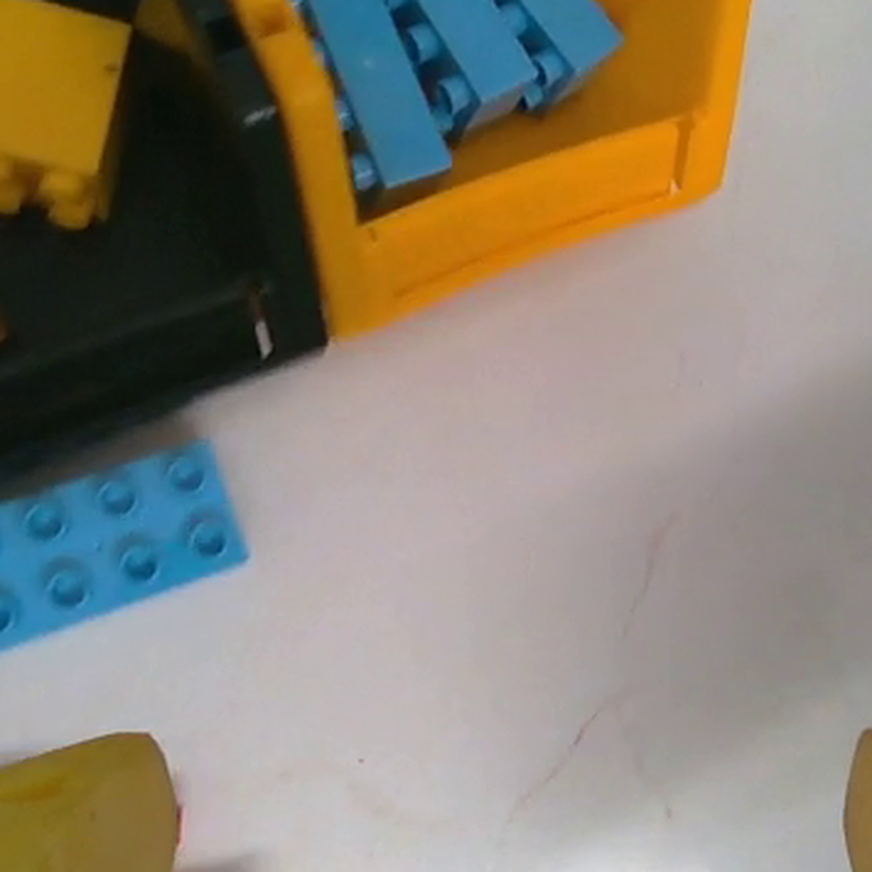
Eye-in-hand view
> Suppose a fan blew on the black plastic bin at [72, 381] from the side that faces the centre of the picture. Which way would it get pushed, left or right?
left
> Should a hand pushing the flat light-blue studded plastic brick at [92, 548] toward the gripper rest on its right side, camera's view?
no
